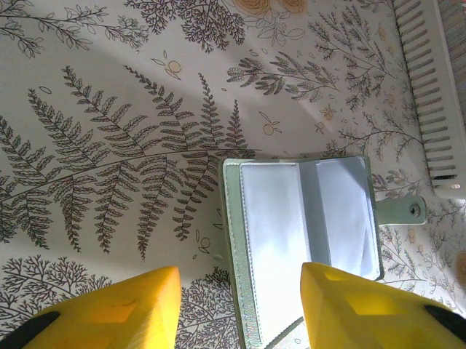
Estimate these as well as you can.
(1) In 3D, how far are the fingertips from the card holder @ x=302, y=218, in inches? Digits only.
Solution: 3.9
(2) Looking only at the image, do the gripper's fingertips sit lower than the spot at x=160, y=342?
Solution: no
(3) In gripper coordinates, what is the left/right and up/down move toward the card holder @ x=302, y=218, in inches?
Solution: right by 1.6 and down by 1.3
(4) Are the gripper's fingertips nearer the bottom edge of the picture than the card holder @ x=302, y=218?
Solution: yes
